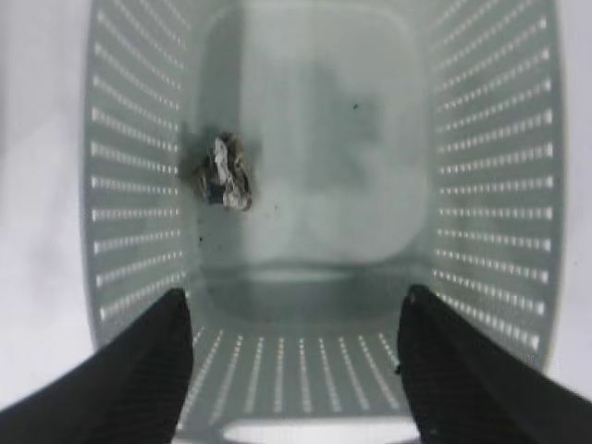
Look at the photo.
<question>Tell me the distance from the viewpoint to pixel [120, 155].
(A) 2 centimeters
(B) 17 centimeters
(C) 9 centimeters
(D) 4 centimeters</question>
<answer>(B) 17 centimeters</answer>
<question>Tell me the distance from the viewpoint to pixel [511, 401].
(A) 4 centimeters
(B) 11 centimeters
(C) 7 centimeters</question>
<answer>(C) 7 centimeters</answer>
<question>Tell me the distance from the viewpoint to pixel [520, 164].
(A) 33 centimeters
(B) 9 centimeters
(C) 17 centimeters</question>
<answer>(C) 17 centimeters</answer>
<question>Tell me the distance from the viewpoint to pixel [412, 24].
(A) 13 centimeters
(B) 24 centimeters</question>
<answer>(B) 24 centimeters</answer>
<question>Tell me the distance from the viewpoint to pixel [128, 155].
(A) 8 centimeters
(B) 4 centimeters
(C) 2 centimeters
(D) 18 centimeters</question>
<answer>(D) 18 centimeters</answer>
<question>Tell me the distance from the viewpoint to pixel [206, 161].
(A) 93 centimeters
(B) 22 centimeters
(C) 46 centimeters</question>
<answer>(B) 22 centimeters</answer>
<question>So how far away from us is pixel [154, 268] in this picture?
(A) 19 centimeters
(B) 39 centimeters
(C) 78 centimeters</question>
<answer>(A) 19 centimeters</answer>
